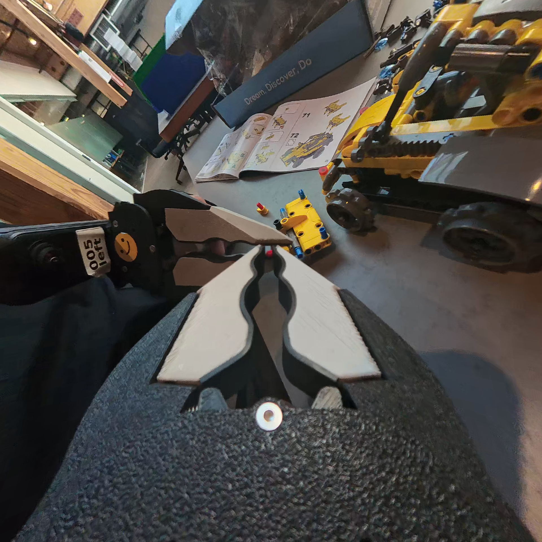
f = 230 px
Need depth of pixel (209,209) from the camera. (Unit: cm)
16.6 cm

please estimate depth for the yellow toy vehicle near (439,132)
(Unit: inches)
4.4 in

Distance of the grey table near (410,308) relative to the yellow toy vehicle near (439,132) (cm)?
9.3 cm

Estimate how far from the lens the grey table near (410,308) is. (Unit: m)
0.134 m

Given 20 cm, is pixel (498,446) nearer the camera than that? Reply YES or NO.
YES

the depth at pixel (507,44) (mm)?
79 mm

